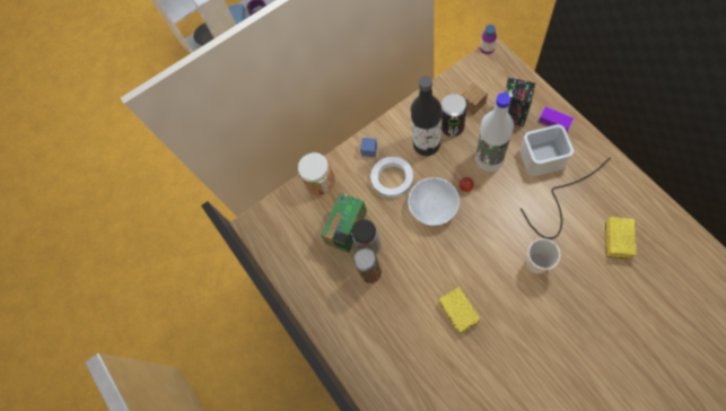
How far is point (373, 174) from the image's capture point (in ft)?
4.679

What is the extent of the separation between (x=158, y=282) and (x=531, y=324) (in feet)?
5.574

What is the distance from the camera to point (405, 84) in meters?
2.092

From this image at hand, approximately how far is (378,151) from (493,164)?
1.036ft

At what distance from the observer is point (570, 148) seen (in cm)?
132.5

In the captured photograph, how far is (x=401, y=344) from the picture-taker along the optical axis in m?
1.283

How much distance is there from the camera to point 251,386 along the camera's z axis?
217.4 cm

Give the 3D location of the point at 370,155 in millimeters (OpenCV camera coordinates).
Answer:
(23, -137, 1461)

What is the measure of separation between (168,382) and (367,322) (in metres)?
1.092

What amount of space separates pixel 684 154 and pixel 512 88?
2.202ft

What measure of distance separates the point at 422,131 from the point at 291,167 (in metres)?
0.831

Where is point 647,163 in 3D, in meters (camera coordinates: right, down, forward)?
(0.974, -0.145, 1.777)

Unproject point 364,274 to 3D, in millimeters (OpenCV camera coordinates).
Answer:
(4, 163, 1265)

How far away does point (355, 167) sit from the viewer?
4.810 ft

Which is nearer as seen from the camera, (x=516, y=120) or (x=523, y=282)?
(x=523, y=282)

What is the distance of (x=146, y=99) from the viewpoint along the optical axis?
1.360 meters

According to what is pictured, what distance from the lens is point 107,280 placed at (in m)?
2.411

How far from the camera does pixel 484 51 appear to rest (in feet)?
5.043

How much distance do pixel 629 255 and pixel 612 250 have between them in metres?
0.045

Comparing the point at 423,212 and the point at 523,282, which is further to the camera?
the point at 423,212
